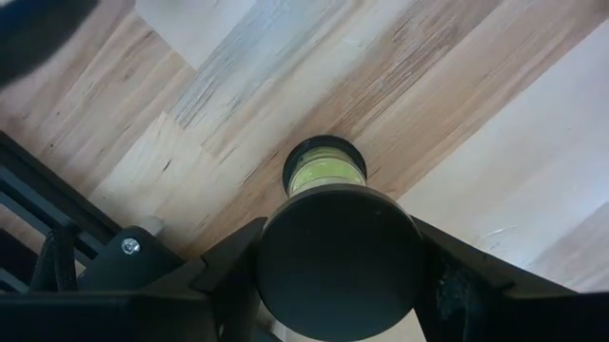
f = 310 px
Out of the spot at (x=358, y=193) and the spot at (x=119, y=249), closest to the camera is the spot at (x=358, y=193).
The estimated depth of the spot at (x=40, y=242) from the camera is 0.181m.
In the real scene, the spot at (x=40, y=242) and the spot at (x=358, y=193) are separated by 0.203m, point to point.
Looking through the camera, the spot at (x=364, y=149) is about 0.174m away.
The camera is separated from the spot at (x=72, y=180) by 0.181m.
